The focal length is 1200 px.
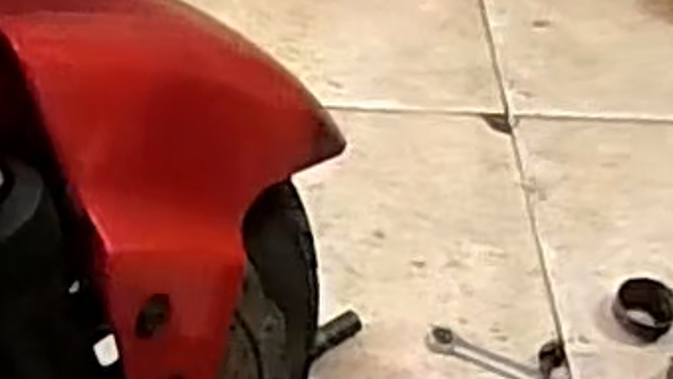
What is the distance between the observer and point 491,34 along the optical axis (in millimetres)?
1275

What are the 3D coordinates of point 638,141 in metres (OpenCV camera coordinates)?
(0.292, -0.046, 1.168)

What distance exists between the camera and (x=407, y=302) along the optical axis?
99.6 centimetres

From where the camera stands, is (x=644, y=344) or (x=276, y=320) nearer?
(x=276, y=320)

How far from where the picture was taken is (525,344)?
972mm

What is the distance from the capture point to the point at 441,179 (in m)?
1.11

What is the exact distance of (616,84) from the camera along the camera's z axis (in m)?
1.24

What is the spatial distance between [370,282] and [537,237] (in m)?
0.17

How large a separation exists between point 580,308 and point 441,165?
7.70 inches

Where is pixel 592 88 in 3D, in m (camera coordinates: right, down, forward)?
(0.261, -0.103, 1.232)

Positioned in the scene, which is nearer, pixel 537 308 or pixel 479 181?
pixel 537 308

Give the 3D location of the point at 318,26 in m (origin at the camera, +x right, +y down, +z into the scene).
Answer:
(-0.018, -0.166, 1.229)

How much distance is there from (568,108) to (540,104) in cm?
2.8

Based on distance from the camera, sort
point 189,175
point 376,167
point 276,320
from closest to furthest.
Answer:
point 189,175 → point 276,320 → point 376,167

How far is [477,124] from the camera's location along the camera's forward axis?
3.844 ft

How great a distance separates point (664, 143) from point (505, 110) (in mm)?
155

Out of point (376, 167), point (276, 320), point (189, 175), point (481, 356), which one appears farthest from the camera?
point (376, 167)

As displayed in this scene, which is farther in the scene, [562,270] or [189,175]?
[562,270]

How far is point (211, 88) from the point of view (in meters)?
0.52

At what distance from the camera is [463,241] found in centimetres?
105.5

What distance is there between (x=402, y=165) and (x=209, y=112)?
1.996 ft

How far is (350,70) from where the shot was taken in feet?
3.90

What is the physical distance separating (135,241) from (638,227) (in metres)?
0.70
